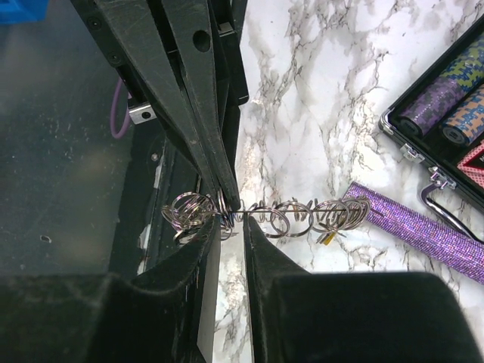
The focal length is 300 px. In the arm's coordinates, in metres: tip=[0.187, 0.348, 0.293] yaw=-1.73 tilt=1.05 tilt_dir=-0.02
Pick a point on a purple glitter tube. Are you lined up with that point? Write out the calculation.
Purple glitter tube: pixel (444, 92)
Going straight down, the gripper lands at: (235, 222)
Gap right in the image ~ 0.199 m
Gap up in the image ~ 0.155 m
Image right, in the arm's axes = (cos(yaw), sin(yaw)) = (cos(-1.73), sin(-1.73)) = (-0.159, -0.987)
Image up, in the arm's axes = (-sin(yaw), cos(yaw)) = (0.987, -0.159)
Move = gap right * image right + gap up * image up = 0.199 * (-0.159, -0.987) + 0.155 * (0.987, -0.159) = (0.121, -0.221) m
Goal = tip + move = (0.187, 0.348) + (0.121, -0.221) = (0.308, 0.127) m
Length of the move = sqrt(0.121**2 + (-0.221)**2) = 0.252 m
Lined up (within 0.02 m)? 0.252 >= 0.02, so no
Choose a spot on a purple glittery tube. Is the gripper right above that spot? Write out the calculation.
Purple glittery tube: pixel (448, 246)
Going straight down, the gripper lands at: (235, 222)
Gap right in the image ~ 0.188 m
Gap up in the image ~ -0.023 m
Image right, in the arm's axes = (cos(yaw), sin(yaw)) = (cos(-1.73), sin(-1.73)) = (-0.159, -0.987)
Image up, in the arm's axes = (-sin(yaw), cos(yaw)) = (0.987, -0.159)
Move = gap right * image right + gap up * image up = 0.188 * (-0.159, -0.987) + (-0.023) * (0.987, -0.159) = (-0.053, -0.182) m
Goal = tip + move = (0.187, 0.348) + (-0.053, -0.182) = (0.134, 0.166) m
Length of the move = sqrt((-0.053)**2 + (-0.182)**2) = 0.190 m
Lined up (within 0.02 m)? 0.190 >= 0.02, so no
